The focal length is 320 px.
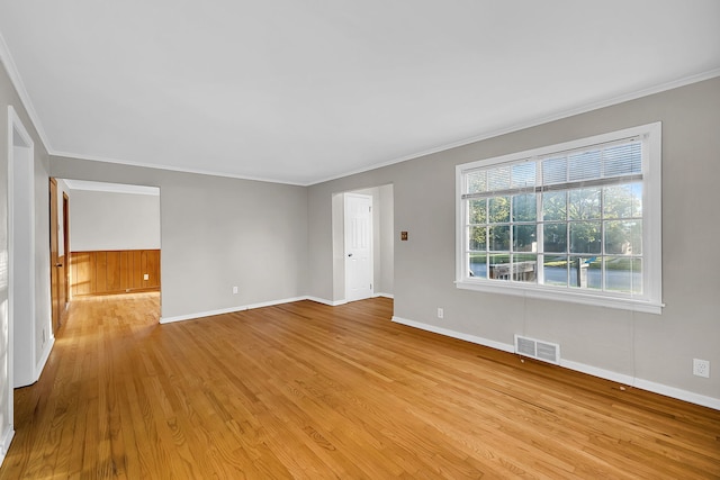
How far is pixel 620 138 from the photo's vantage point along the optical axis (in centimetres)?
277

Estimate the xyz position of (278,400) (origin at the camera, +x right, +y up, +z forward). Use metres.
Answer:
(-0.66, -1.31, 2.58)

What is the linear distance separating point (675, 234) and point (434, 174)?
7.97ft

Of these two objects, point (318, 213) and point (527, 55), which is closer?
point (527, 55)

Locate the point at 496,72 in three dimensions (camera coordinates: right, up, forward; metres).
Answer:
(0.99, 1.21, 2.29)

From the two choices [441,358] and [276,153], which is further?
[276,153]

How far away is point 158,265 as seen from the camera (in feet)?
26.5

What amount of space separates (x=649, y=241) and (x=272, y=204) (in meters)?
5.40

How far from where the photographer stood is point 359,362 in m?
3.34

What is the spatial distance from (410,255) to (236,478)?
11.0 ft

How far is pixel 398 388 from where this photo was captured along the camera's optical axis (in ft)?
9.04

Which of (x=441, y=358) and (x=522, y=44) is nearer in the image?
(x=522, y=44)

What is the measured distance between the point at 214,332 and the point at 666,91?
214 inches

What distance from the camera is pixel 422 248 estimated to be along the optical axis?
4418mm

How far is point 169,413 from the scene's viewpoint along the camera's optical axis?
2.40 m

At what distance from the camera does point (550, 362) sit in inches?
126

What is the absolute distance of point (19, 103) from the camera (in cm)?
245

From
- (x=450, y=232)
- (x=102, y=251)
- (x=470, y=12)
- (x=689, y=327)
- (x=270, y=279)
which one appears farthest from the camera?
(x=102, y=251)

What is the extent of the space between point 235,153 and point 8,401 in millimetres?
3200

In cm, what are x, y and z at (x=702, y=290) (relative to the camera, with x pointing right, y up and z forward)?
(259, -38, 240)

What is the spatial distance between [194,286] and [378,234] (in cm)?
372

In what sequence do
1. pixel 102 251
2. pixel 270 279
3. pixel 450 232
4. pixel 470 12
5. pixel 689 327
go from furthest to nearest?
pixel 102 251 > pixel 270 279 > pixel 450 232 > pixel 689 327 > pixel 470 12

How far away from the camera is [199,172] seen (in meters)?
5.21
